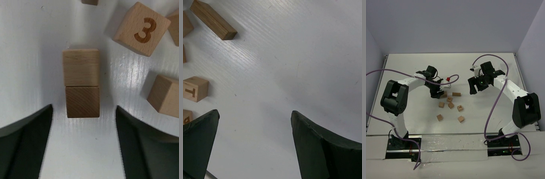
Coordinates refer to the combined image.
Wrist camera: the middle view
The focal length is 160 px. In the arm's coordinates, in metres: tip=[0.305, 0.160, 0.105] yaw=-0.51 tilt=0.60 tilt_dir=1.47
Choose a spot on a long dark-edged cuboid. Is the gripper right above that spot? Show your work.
Long dark-edged cuboid: at (213, 19)
Going straight down, the gripper lands at: (273, 87)
Offset right in the image ≈ -0.073 m
Offset up in the image ≈ 0.092 m
Image right, in the arm's axes = (cos(yaw), sin(yaw)) = (cos(-0.51), sin(-0.51)) = (0.873, -0.488)
Image up, in the arm's axes = (-sin(yaw), cos(yaw)) = (0.488, 0.873)
Move = offset right * image right + offset up * image up = -0.073 * (0.873, -0.488) + 0.092 * (0.488, 0.873) = (-0.019, 0.116) m
Goal = tip + move = (0.305, 0.160) + (-0.019, 0.116) = (0.286, 0.276) m
Distance to move = sqrt((-0.019)^2 + 0.116^2) = 0.118 m
Lined up (within 0.02 m)? 0.118 >= 0.02, so no
